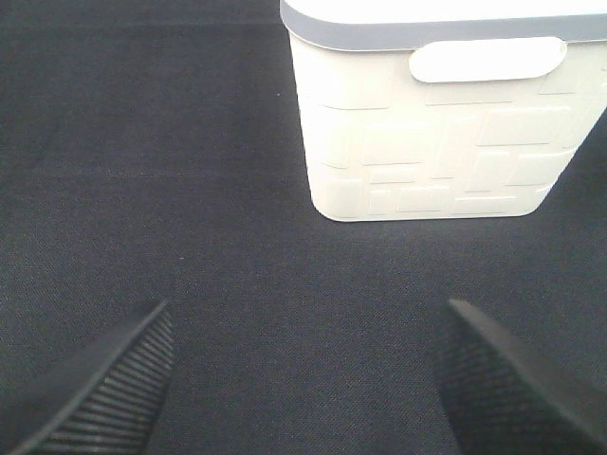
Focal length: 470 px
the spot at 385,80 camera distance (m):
0.325
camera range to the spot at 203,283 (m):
0.404
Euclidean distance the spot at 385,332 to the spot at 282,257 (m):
0.109
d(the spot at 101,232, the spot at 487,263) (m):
0.348
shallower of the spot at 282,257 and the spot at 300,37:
spot at 300,37
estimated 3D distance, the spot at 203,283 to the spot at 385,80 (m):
0.222
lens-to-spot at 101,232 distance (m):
0.439
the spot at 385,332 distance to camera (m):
0.376
